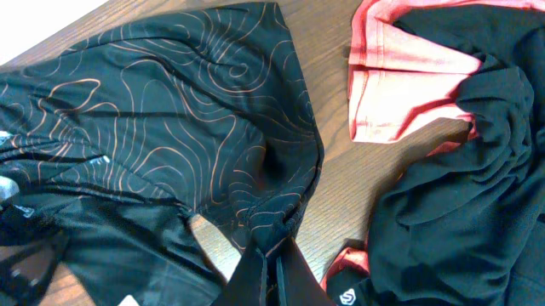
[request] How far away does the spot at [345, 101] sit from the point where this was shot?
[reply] approximately 34.6 cm
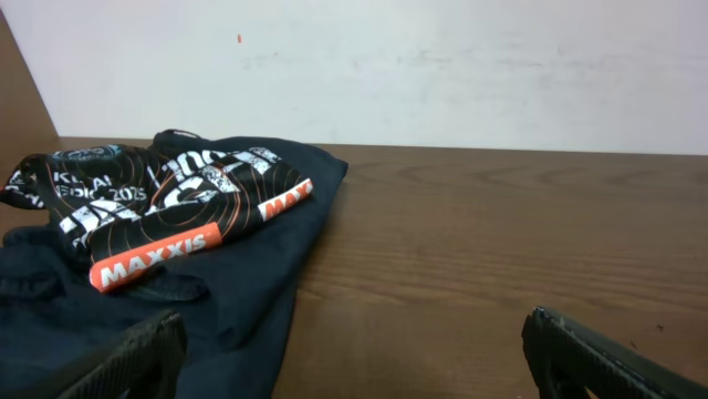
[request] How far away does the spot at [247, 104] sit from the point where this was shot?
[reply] approximately 58.9 cm
